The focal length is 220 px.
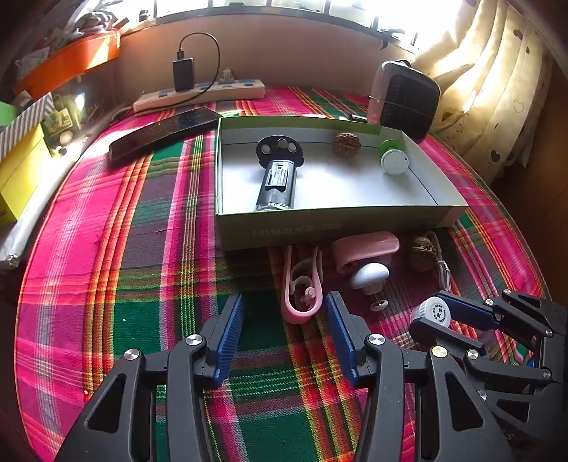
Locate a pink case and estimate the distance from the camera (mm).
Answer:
(366, 248), 135 mm

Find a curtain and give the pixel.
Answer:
[497,89]

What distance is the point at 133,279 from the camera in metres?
0.13

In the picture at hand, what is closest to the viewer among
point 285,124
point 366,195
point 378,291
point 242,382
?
point 242,382

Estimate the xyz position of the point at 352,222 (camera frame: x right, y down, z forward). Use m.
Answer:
(0.048, -0.013, 0.146)

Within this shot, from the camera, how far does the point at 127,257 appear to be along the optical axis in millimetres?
134

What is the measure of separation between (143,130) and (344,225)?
29.2 centimetres

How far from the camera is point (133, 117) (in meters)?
0.29

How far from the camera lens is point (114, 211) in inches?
6.20

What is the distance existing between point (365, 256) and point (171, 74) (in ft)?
1.92

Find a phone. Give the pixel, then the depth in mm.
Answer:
(163, 133), 223 mm

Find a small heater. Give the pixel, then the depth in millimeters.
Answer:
(405,96), 241 millimeters

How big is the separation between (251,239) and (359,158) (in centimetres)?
18.2

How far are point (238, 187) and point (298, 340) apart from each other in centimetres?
13.3

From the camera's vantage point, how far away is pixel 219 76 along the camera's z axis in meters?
0.40

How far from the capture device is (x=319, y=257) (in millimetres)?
147

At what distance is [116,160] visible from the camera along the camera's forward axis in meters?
0.19

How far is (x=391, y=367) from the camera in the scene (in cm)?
6.0

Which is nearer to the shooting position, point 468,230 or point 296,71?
point 468,230

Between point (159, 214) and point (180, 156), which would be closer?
point (159, 214)

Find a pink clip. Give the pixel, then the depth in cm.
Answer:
(302, 284), 13.6 cm

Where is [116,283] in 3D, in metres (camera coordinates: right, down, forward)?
(-0.120, 0.030, 0.121)

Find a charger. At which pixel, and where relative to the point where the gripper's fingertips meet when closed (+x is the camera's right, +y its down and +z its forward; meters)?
[184, 74], offset (-0.184, -0.343, 0.155)
